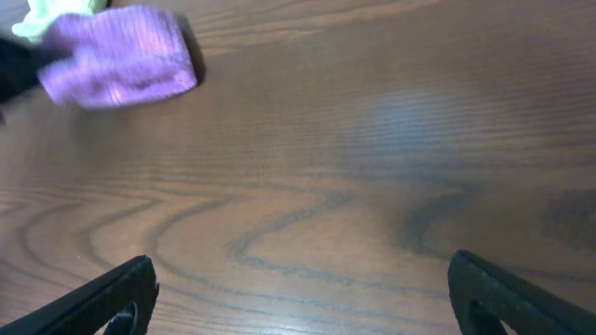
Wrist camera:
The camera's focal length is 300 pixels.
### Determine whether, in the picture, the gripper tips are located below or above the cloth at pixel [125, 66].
Below

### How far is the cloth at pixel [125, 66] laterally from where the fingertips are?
Left 18.3 centimetres

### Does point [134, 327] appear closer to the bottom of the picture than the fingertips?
Yes

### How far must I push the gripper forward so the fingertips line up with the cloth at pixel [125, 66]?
Approx. 26.2 centimetres

